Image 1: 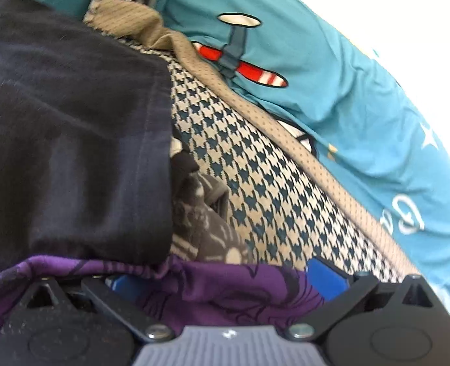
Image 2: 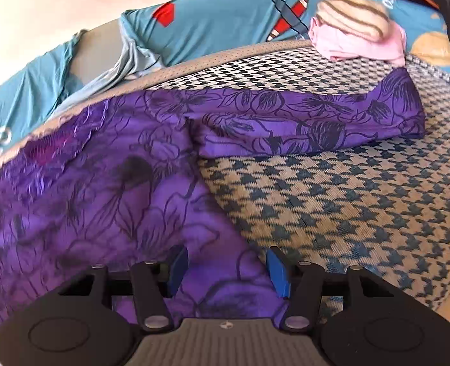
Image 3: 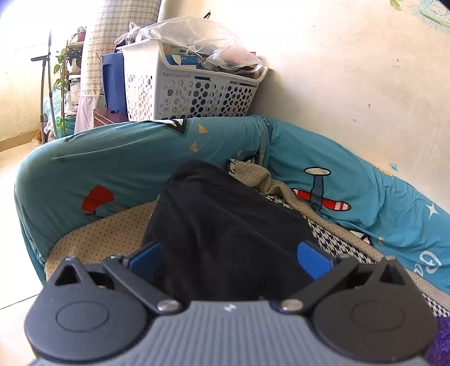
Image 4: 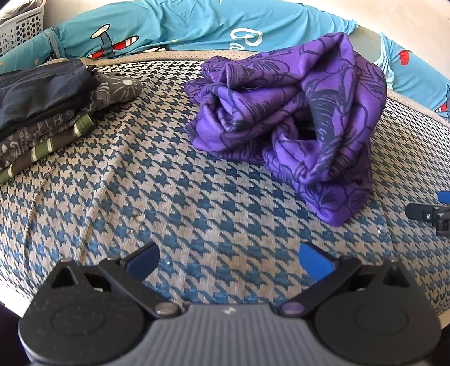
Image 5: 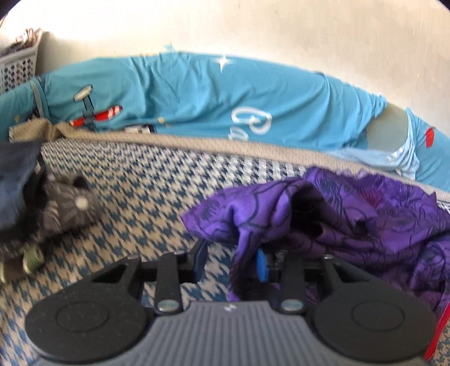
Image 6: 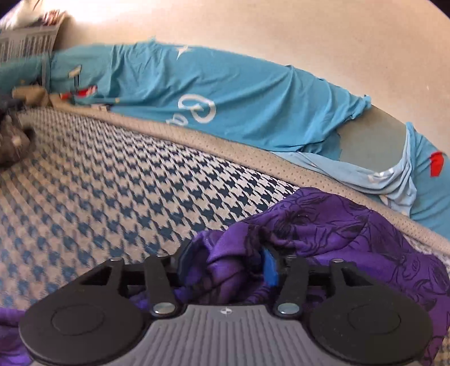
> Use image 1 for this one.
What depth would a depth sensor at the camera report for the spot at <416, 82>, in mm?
287 millimeters
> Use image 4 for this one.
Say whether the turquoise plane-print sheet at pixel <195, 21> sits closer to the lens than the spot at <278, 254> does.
No
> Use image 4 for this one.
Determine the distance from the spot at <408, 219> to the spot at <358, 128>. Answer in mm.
170 millimeters
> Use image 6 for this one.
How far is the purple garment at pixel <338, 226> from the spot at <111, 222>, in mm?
212 millimeters
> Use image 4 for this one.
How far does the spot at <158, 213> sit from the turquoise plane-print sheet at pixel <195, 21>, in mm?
475 millimeters
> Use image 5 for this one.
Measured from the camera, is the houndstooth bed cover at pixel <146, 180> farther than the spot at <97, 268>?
Yes
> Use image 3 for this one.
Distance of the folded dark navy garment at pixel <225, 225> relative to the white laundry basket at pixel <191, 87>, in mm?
345 millimeters
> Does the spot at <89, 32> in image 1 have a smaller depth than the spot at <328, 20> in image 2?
Yes
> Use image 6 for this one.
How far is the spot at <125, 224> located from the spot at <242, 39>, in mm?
407 millimeters
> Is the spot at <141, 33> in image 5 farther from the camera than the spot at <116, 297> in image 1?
Yes
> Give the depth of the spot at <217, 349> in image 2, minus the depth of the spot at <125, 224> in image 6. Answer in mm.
-138 millimeters
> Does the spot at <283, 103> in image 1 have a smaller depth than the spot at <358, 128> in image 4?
No
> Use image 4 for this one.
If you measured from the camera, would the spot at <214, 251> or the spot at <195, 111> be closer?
The spot at <214, 251>
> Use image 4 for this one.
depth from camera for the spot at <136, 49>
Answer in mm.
438 millimeters
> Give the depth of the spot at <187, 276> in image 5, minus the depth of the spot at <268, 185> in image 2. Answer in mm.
-121 millimeters
